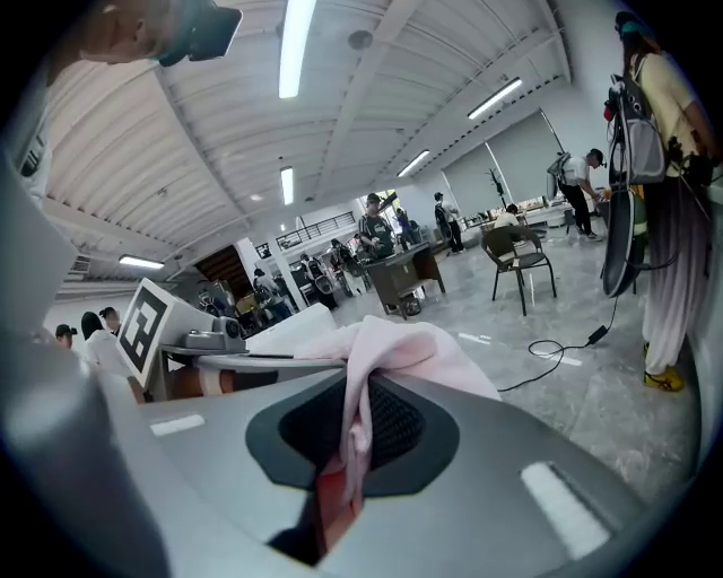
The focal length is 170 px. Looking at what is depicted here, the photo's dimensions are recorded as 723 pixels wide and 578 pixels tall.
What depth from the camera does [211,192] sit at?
7.059ft

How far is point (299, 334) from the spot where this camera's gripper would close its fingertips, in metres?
1.84

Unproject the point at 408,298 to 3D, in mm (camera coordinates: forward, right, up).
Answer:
(2171, 648, -179)

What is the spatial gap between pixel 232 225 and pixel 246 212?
0.58m

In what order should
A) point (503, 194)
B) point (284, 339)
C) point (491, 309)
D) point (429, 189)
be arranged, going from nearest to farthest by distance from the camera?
1. point (491, 309)
2. point (284, 339)
3. point (503, 194)
4. point (429, 189)

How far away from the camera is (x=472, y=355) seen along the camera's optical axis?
3.469 ft

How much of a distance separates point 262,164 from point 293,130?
78.2cm

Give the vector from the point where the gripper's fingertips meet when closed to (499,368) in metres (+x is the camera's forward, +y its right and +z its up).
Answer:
(0.719, 0.889, -0.471)

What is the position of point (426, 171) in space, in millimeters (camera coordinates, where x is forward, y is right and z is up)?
(4467, 2074, 3483)

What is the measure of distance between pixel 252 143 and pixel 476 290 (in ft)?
11.68

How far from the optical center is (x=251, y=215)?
11.685 ft

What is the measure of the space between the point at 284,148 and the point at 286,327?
266.1 cm

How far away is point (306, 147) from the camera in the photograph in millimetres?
2341

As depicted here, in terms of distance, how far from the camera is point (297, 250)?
451.8 centimetres

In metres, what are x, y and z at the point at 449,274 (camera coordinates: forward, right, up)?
(2.935, 1.666, 0.184)

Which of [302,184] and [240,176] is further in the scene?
[302,184]

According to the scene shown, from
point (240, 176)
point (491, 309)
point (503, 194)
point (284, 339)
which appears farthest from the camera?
point (503, 194)

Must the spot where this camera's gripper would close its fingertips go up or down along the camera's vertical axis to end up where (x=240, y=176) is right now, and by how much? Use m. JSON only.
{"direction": "up", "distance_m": 1.845}

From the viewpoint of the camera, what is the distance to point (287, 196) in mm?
3111

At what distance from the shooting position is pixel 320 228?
460.2 centimetres

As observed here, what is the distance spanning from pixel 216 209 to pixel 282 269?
2.15 m

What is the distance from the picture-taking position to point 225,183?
2.16 meters

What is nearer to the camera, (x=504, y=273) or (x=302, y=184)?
(x=504, y=273)

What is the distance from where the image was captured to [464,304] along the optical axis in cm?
176.9

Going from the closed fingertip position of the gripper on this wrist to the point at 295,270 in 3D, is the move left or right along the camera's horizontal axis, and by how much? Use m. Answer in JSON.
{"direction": "left", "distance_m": 1.720}

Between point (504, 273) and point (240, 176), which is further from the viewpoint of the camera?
point (240, 176)

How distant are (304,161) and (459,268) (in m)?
3.57
